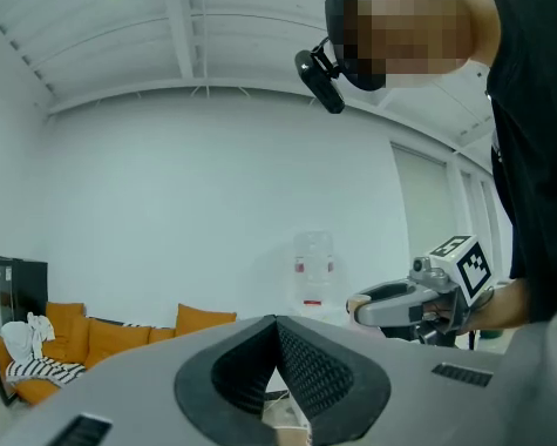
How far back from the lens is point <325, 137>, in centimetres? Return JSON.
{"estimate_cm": 172.0}
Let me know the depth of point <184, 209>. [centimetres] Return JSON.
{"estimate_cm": 130.7}
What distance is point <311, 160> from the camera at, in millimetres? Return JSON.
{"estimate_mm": 1622}
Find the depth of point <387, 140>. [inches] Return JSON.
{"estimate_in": 76.2}
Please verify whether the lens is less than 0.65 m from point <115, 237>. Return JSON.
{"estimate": false}
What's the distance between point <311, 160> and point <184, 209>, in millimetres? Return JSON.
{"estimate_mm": 1207}
